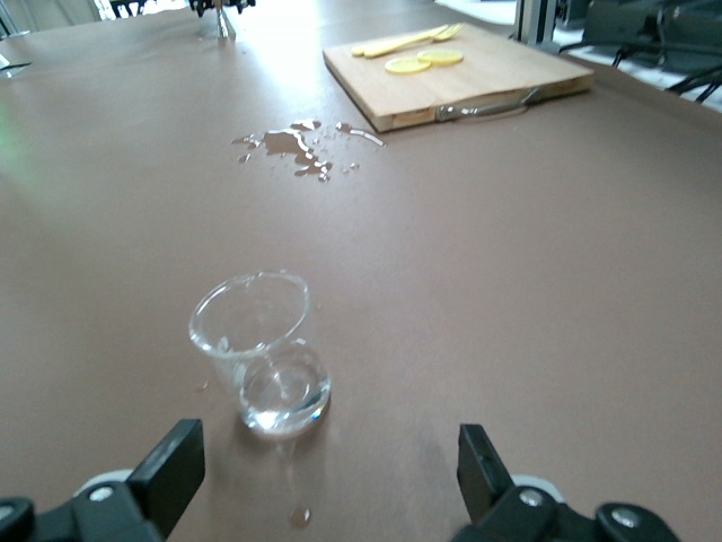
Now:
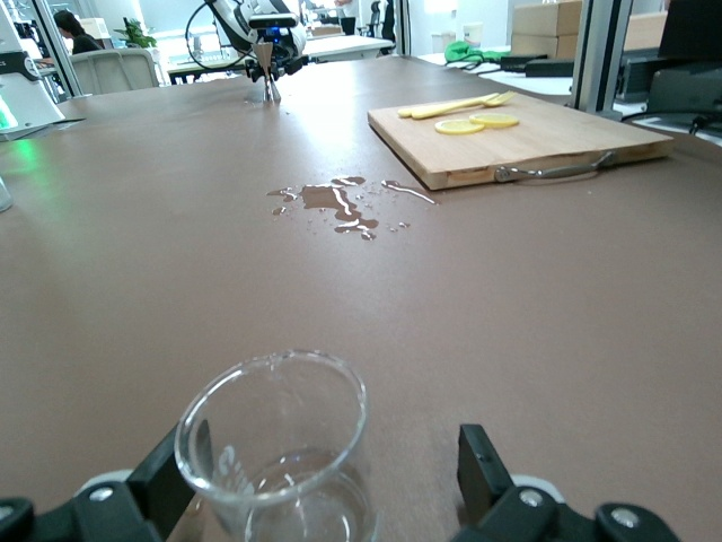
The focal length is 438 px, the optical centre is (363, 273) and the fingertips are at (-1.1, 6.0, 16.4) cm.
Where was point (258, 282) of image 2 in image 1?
[232, 225]
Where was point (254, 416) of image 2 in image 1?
[238, 323]
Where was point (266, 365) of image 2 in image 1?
[243, 283]
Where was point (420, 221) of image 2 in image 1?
[368, 162]
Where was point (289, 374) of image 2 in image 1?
[261, 288]
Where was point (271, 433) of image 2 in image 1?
[253, 335]
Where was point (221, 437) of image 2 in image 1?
[217, 336]
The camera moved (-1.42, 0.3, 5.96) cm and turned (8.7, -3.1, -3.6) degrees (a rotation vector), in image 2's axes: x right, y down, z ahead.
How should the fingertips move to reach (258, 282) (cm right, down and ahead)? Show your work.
In image 1: (232, 225)
Lens distortion: small
Corrected for the turn = (232, 225) rotated by (-8.7, 3.1, 3.6) degrees = (259, 285)
Parallax in y = 285 - 282 = 3 px, too small to triangulate
Estimated depth ≈ 28.7 cm
Right of the camera = (x - centre x) × depth / focal length = (258 - 363) × 28.7 / 438 = -6.9 cm
Down from the camera = (y - centre y) × depth / focal length = (282 - 273) × 28.7 / 438 = 0.6 cm
Offset = (right, down, depth) - fingertips = (-6.9, 0.6, 28.7) - (-1.1, 6.0, 16.4) = (-5.8, -5.4, 12.3) cm
Between the fingers? no
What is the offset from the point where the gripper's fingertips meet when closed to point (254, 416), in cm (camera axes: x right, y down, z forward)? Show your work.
In image 1: (238, 323)
Lens distortion: small
Corrected for the turn = (238, 323) rotated by (-8.7, 3.1, 3.6) degrees = (255, 383)
Parallax in y = 383 - 416 = -33 px
Pixels from centre = 383 - 273 = 110 px
Depth = (focal length × move down - pixels from centre × move ahead) / parallax = (438 × 0.3 - 110 × 5.96) / (-33) = (131.4 - 655.6) / (-33) = -524.2 / (-33) = 15.9 cm
Right of the camera = (x - centre x) × depth / focal length = (254 - 363) × 15.9 / 438 = -4.0 cm
Down from the camera = (y - centre y) × depth / focal length = (416 - 273) × 15.9 / 438 = 5.2 cm
Offset = (right, down, depth) - fingertips = (-4.0, 5.2, 15.9) - (-1.1, 6.0, 16.4) = (-2.9, -0.8, -0.5) cm
Between the fingers? maybe
